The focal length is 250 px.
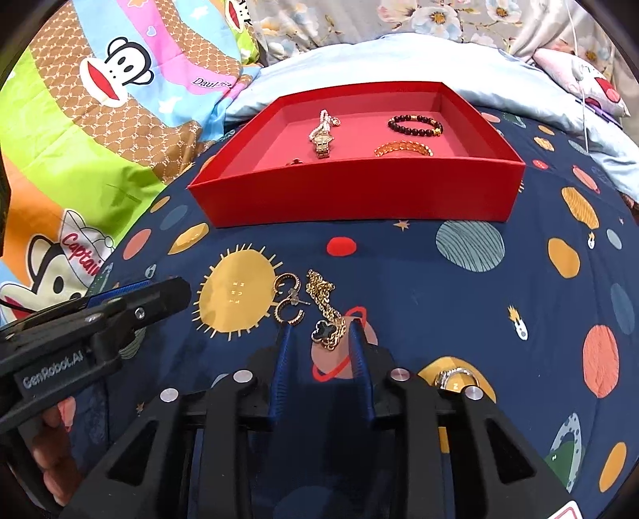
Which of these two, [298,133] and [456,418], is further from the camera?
[298,133]

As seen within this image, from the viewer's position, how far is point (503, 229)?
138 millimetres

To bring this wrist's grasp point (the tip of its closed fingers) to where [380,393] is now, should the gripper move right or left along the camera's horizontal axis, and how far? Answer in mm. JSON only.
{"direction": "right", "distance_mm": 18}

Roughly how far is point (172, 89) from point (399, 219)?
600 mm

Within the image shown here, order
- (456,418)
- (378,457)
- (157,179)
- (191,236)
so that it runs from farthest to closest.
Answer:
(157,179)
(191,236)
(378,457)
(456,418)

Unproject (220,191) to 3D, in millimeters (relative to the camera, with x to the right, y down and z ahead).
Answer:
(-74, -57, 166)

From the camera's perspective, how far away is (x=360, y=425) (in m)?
0.10

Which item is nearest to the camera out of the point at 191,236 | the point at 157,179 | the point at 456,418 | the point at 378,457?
the point at 456,418

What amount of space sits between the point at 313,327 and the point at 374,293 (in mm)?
39

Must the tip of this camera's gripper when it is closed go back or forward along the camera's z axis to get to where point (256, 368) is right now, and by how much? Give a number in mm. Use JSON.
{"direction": "back", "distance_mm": 45}

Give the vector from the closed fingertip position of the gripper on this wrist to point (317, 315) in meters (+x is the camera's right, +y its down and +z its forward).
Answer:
(-0.003, -0.010, 0.007)

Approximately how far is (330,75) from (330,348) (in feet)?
1.67

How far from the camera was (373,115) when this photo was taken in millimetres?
290

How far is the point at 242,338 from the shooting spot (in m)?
0.14

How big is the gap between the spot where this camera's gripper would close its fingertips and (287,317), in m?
0.03

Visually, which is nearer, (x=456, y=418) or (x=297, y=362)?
(x=456, y=418)

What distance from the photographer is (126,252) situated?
23.6cm

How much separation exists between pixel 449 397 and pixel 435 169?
11.7 cm

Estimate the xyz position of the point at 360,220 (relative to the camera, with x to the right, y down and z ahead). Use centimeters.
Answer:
(2.8, -3.4, 17.2)

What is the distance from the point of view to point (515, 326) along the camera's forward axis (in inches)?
3.99

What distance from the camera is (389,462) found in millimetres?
83

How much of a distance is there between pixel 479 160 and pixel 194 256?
218 millimetres

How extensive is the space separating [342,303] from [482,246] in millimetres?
99

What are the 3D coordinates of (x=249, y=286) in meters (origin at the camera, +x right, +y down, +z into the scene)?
(-0.047, 0.011, 0.160)

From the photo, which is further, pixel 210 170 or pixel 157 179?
pixel 157 179

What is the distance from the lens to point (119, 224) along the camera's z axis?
27.8 cm

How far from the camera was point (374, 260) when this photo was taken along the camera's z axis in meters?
0.15
